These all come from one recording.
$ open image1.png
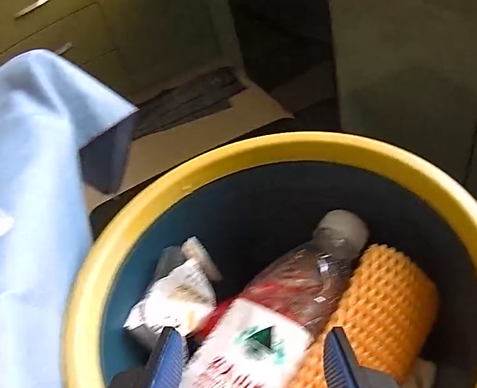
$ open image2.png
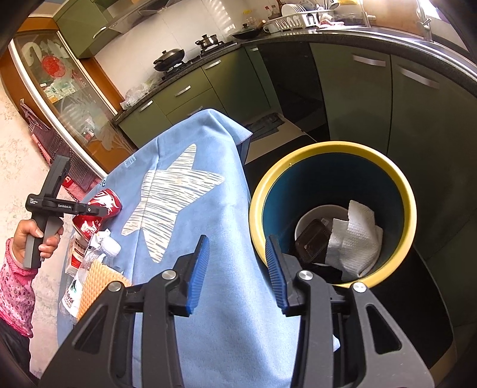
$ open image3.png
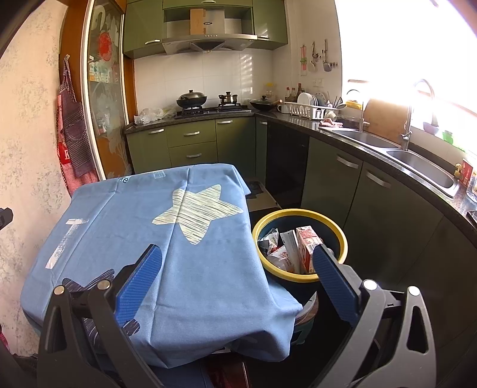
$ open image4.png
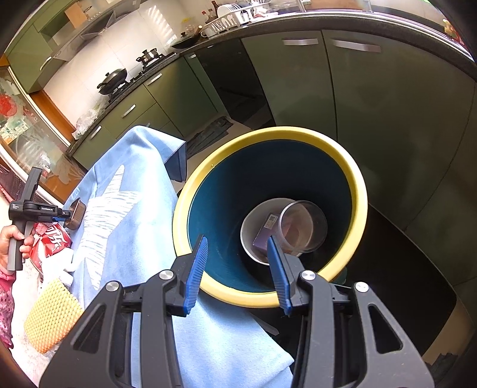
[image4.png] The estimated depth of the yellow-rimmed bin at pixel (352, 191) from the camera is 16.1 cm.
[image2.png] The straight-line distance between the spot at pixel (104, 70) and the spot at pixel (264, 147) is 190.8 cm.
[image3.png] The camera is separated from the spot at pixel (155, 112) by 168.5 cm.
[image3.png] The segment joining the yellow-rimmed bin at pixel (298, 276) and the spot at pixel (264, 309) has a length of 11.9 cm.
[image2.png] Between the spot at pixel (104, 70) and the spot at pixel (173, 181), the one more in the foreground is the spot at pixel (173, 181).
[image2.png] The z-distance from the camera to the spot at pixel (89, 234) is 25.0 cm.
